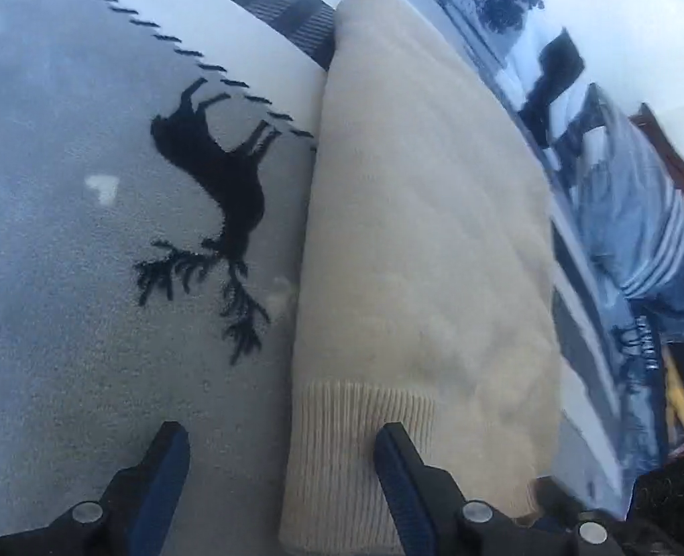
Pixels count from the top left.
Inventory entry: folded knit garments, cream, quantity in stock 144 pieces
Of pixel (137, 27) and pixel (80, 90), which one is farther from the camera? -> Pixel (137, 27)
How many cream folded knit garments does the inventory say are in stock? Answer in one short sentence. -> The inventory lists 144 pieces in stock.
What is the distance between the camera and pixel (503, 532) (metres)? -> 0.066m
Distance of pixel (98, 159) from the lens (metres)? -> 0.124m
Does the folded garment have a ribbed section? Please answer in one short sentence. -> Yes, there is a ribbed band at its lower end.
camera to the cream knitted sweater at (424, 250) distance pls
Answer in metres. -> 0.167m
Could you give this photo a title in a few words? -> Folded knitwear on patterned bedding
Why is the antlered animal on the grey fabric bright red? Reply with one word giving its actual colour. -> Black
